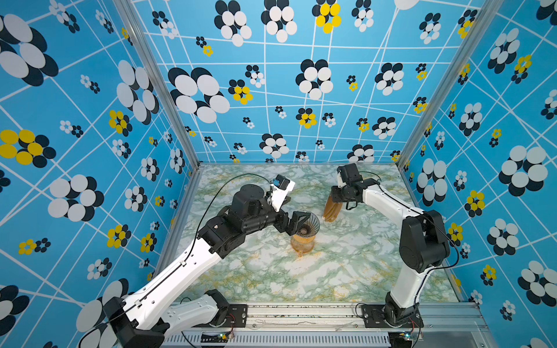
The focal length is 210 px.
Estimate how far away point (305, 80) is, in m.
0.914
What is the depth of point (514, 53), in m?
0.645
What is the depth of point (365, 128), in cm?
109.8
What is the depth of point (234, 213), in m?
0.494
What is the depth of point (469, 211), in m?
0.807
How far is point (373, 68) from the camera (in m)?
0.870
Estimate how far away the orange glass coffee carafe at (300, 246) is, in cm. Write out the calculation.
True size: about 9.1 cm
Edges: (290, 243), (310, 249)
Apparent size = sqrt((310 - 290)^2 + (249 - 243)^2) = 21 px
Depth = focal length * true size / apparent size = 210 * 9.1 / 21 = 91.0 cm
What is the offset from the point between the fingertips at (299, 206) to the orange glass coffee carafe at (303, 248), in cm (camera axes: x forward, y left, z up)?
25.1, -3.3, -20.4
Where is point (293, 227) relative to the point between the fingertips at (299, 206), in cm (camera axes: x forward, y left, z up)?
-9.1, 2.3, -4.4
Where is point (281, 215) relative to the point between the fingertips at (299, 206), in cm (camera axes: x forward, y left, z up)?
-9.1, 5.5, -1.2
